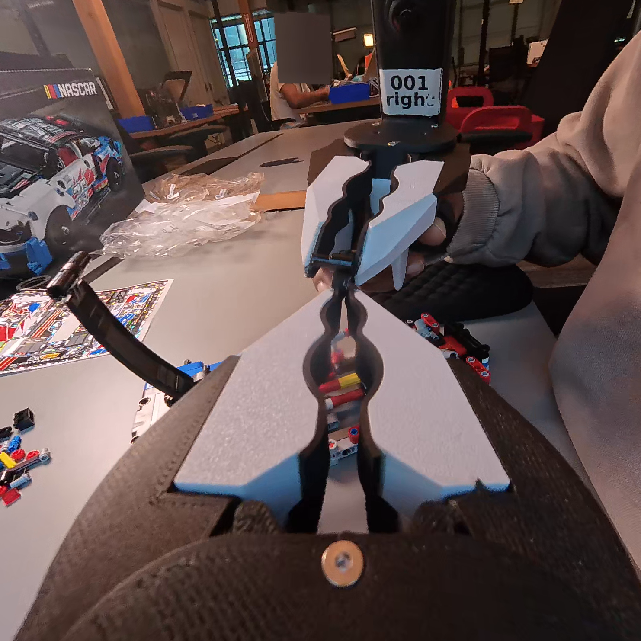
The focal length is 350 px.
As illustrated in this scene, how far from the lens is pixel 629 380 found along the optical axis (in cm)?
16.4

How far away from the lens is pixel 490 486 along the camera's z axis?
6.2cm

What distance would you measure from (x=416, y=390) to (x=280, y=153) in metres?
1.145

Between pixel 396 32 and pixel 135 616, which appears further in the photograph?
pixel 396 32

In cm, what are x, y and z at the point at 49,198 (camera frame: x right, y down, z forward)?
(-40.0, -18.2, 55.6)

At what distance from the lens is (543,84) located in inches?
42.15

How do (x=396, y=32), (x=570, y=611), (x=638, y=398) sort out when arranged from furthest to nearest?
(x=396, y=32)
(x=638, y=398)
(x=570, y=611)

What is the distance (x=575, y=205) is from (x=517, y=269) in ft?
0.247

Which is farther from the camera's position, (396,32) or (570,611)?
(396,32)

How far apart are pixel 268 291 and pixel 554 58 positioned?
1.254m

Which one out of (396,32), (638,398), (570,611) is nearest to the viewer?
(570,611)

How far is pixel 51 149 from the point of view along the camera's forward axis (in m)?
0.556

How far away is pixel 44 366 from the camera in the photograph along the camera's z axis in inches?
14.78

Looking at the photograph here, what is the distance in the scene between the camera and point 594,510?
57 millimetres

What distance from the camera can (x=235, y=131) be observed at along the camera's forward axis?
4360 millimetres

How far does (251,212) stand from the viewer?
0.653m

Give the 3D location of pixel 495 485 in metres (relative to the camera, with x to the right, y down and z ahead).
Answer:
(0.033, 0.031, 0.062)

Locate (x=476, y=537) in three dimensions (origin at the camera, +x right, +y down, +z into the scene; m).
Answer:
(0.026, 0.036, 0.055)

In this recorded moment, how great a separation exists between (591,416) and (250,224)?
1.764 ft

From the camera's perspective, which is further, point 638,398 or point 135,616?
point 638,398

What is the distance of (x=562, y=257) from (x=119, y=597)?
398mm

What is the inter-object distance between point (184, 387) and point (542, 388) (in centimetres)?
24.6

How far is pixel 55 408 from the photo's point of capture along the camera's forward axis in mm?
318
